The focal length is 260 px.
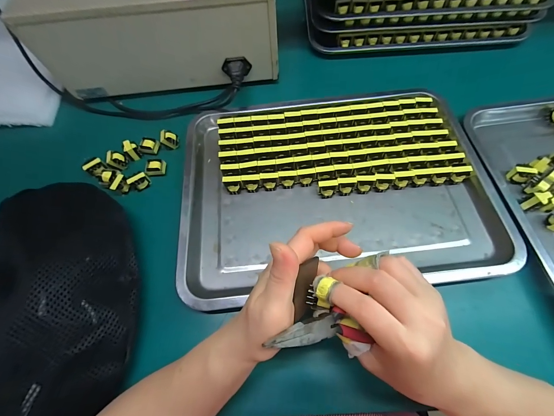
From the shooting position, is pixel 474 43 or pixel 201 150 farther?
pixel 474 43

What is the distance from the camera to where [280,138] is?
369mm

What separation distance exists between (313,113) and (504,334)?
35.6 cm

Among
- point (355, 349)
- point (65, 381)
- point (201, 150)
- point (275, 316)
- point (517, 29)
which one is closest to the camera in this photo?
point (275, 316)

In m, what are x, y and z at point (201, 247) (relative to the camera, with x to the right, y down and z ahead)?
(-0.093, 0.048, 0.320)

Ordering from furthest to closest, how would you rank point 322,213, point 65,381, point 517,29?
point 517,29
point 322,213
point 65,381

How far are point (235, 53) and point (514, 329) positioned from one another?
2.377 feet

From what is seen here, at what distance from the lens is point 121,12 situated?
1.074ft

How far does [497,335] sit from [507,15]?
1.677 ft

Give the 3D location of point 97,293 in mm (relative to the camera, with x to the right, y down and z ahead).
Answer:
(-177, 85, 259)

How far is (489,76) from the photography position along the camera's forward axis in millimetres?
620

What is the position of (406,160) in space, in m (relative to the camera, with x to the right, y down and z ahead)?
(0.173, -0.063, 0.338)

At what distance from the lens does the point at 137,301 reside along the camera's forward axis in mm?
284

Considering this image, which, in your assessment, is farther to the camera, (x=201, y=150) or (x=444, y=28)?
(x=444, y=28)

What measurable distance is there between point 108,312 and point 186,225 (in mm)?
117

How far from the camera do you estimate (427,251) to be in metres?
0.30

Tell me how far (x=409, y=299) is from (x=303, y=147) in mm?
242

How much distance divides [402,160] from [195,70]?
1.708 ft

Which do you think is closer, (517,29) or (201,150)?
(201,150)

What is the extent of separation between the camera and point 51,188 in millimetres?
319

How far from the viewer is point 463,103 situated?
676mm

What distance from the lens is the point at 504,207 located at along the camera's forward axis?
0.30m

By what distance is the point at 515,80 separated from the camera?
59.0cm
